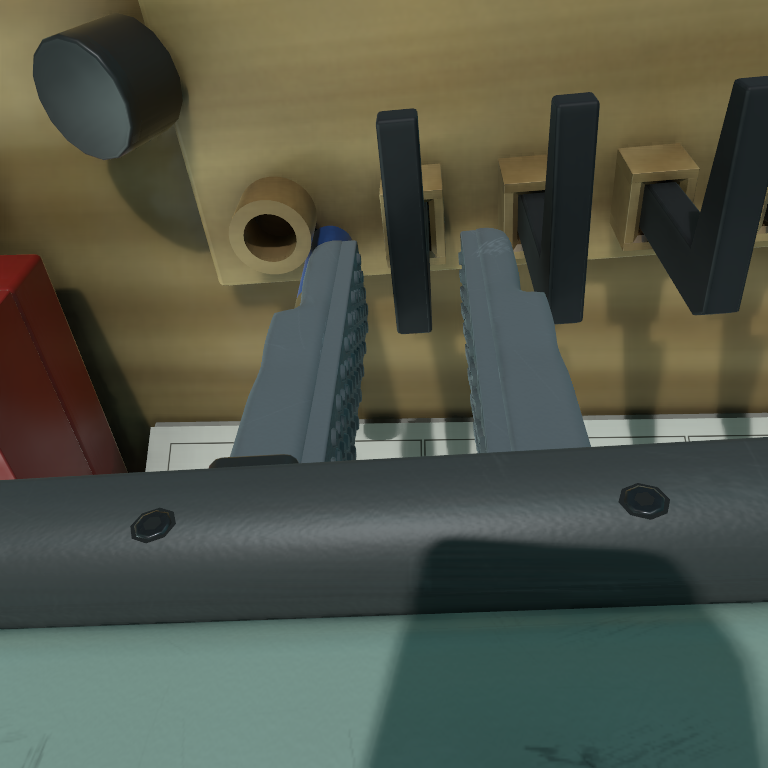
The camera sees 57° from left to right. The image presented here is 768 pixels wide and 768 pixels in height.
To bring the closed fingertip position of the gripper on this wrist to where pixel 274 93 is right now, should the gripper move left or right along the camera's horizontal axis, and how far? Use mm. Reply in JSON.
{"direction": "left", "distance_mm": 37}

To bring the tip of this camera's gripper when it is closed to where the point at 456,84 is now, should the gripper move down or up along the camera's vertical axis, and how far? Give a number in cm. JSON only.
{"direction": "up", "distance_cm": 5.7}

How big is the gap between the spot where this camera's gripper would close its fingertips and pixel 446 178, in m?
0.06

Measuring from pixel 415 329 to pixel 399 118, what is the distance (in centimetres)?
4.7

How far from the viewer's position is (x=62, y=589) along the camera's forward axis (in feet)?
0.23

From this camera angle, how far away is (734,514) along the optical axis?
6.8cm

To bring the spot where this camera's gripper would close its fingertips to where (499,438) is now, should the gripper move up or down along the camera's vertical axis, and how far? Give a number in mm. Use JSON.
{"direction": "down", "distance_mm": 33}

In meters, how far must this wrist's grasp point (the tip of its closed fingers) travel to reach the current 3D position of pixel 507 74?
0.07

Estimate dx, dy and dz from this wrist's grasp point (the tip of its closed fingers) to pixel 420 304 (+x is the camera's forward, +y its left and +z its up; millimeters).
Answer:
(-4, -2, -7)

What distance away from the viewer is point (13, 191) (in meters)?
0.23

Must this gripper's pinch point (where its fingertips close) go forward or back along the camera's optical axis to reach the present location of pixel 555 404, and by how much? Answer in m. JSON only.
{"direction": "back", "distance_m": 0.059}

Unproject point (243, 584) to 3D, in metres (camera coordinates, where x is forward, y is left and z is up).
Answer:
(0.067, 0.013, -0.019)

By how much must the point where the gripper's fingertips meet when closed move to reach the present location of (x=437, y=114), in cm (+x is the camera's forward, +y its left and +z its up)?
(3.7, -0.9, 5.0)

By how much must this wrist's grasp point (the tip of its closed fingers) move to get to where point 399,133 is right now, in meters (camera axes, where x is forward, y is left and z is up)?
(-0.026, 0.003, 0.023)

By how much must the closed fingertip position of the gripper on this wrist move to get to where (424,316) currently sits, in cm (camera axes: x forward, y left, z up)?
(-0.2, -0.3, -1.0)

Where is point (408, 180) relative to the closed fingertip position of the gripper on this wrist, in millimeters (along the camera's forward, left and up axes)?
(-20, 2, 16)

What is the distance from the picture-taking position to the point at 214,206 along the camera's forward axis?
0.22 m

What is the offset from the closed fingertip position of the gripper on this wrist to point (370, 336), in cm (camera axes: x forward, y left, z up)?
(9.8, 1.1, -0.8)
